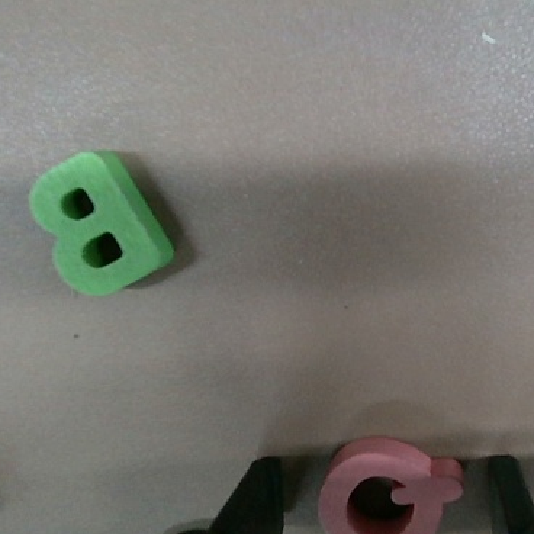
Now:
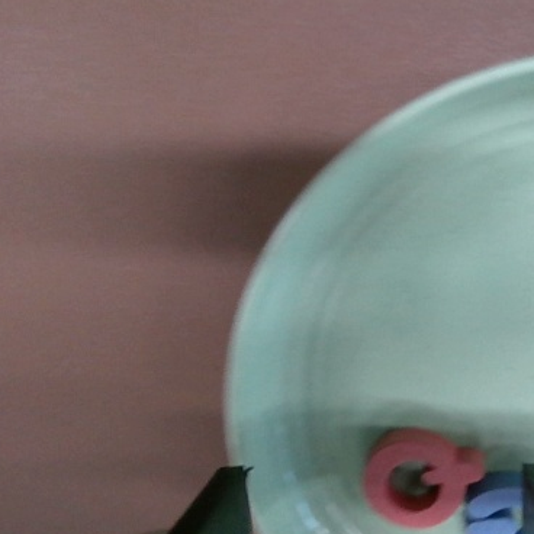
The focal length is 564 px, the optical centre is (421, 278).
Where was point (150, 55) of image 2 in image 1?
out of view
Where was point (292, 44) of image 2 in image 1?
out of view
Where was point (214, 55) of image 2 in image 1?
out of view
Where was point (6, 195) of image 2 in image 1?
out of view
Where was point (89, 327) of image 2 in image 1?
out of view
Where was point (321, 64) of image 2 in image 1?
out of view
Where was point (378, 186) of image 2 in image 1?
out of view
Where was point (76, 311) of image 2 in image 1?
out of view
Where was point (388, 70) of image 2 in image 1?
out of view
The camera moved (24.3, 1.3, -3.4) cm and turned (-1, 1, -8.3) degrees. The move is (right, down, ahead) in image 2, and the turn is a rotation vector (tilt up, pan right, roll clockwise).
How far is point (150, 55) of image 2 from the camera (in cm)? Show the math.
Match in image 1: out of view, so can't triangulate
Estimated depth ≈ 15.6 cm
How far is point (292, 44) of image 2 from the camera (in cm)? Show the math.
Match in image 1: out of view, so can't triangulate
Estimated depth ≈ 15.4 cm
